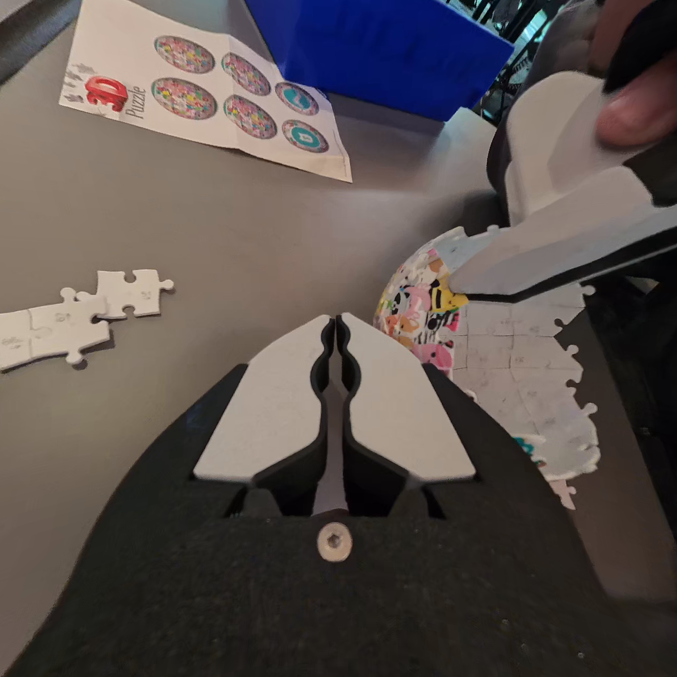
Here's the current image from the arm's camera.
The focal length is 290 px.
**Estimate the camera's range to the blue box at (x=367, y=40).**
Maybe 0.288 metres.

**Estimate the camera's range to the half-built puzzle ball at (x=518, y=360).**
Maybe 0.189 metres.

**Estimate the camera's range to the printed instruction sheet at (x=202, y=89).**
Maybe 0.241 metres.

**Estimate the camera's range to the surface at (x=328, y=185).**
Maybe 0.262 metres.

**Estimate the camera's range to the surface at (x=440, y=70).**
Maybe 0.345 metres.

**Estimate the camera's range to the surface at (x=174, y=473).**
Maybe 0.063 metres.

